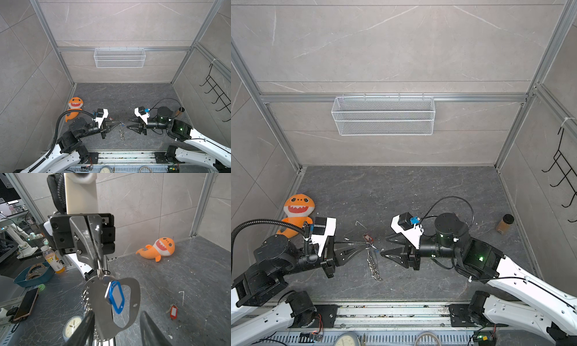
What left-right shift would put the TCP in line with the red-tagged key at (173, 311)?
[A] right 22.5cm [B] left 22.5cm
Answer: A
From this vantage point, how far off is the red-tagged key at (173, 311)?
[A] 19.0cm [B] 38.5cm [C] 77.9cm
Answer: B
